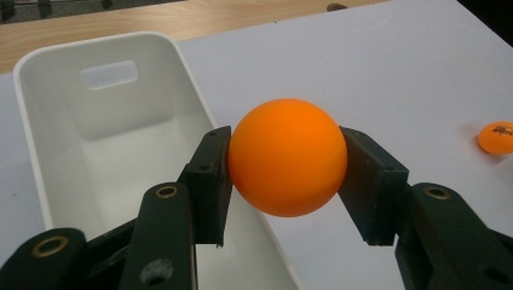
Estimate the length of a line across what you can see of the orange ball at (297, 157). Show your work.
Real size ≈ 4.0 cm
Edges: (228, 157), (346, 157)
Size in pixels = 346 - 228 = 118 px
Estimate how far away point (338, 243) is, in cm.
24.0
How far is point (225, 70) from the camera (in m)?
0.317
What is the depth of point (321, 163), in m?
0.081
